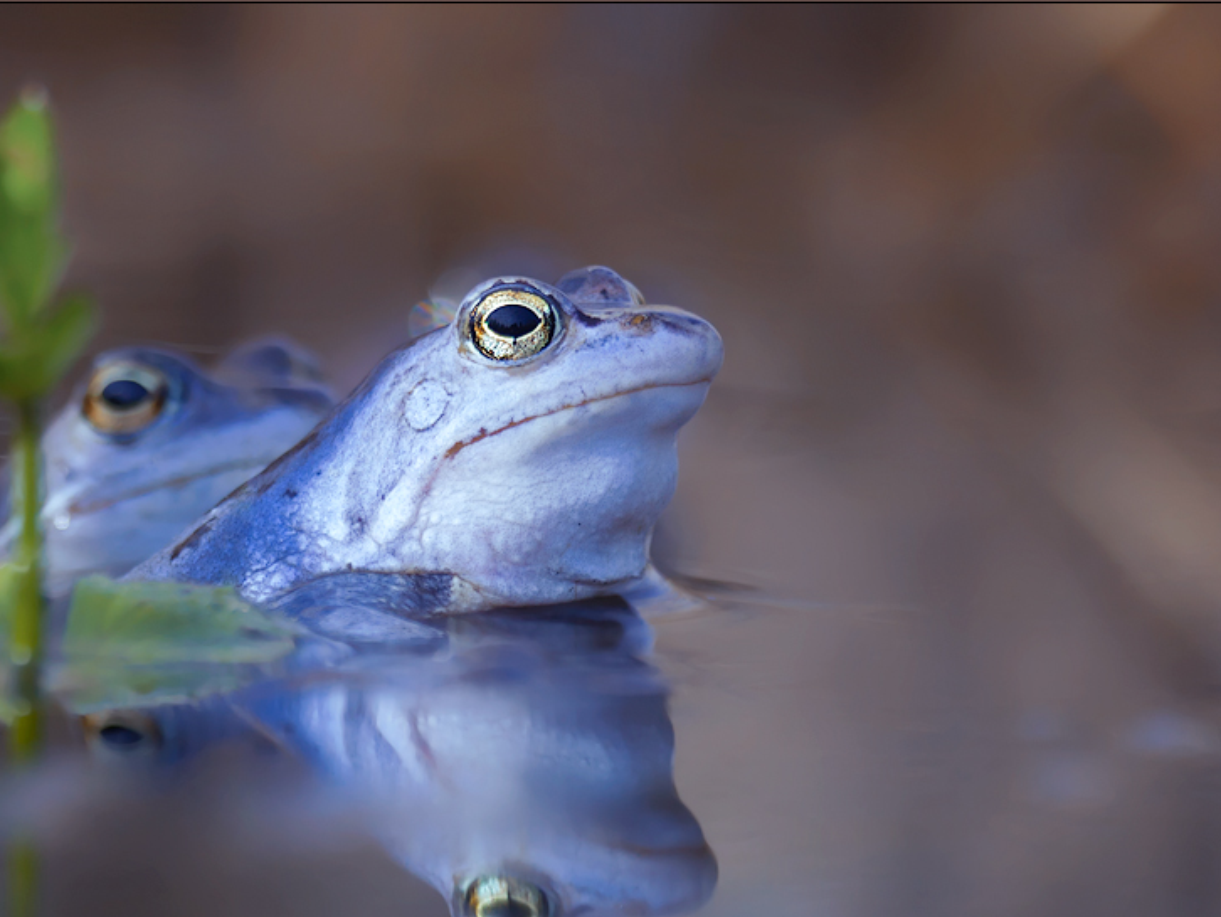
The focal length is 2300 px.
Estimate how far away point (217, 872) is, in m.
0.100
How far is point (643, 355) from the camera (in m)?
0.136
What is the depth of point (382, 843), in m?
0.103
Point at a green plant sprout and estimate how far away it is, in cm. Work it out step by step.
Pixel: (10, 347)
Edges: (21, 95), (26, 756)
Span in the image = √((26 − 21)² + (756 − 95)²) = 661 px
Real span ≈ 2.6 cm
Depth = focal length × real span ÷ span in the image = 2300 × 2.6 ÷ 661 = 9.0 cm
